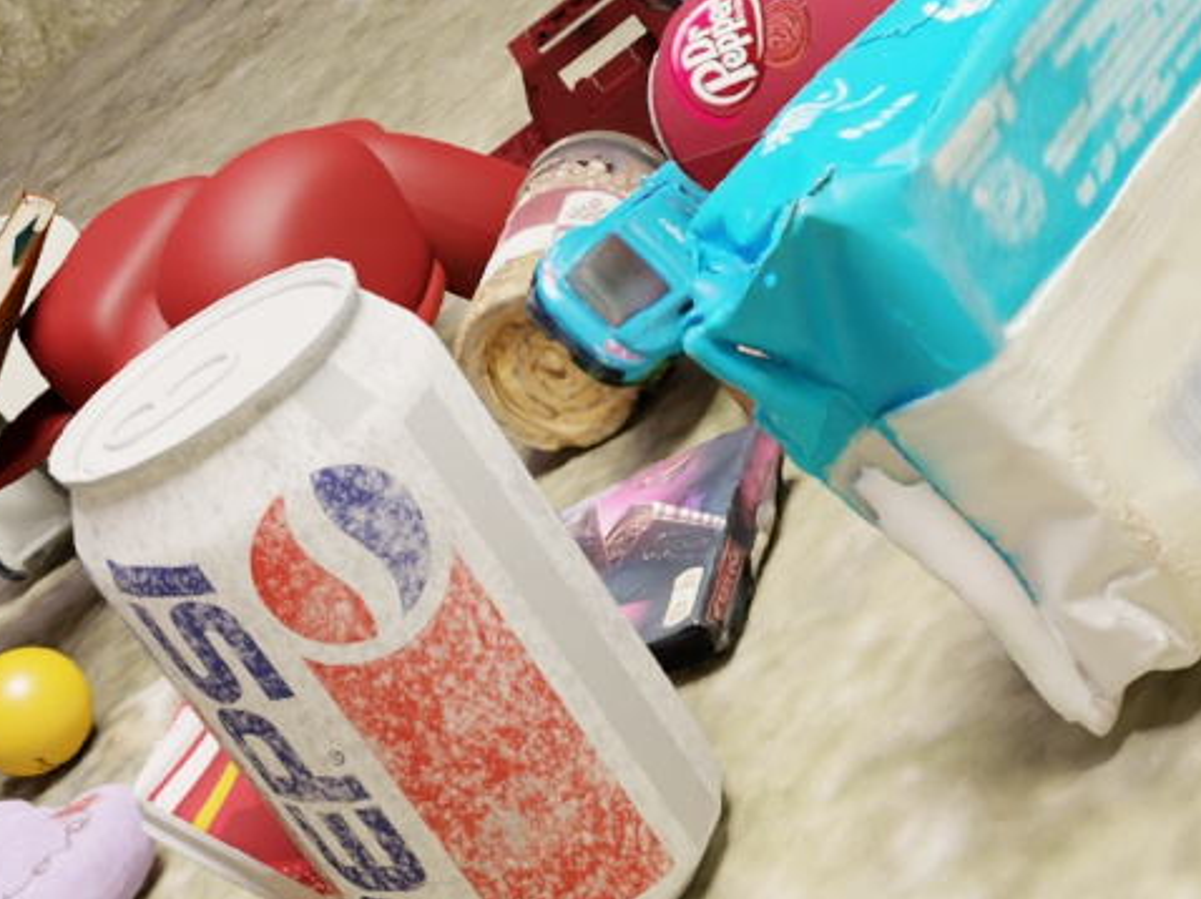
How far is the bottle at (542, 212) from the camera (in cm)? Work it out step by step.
Edge pixels: (574, 134), (542, 453)
Physical span ≈ 9.8 cm
Span in the image = √((574 − 542)² + (453 − 134)²) = 321 px
Focal length ≈ 2310 px
Depth = focal length × physical span / span in the image = 2310 × 9.8 / 321 = 70.5 cm
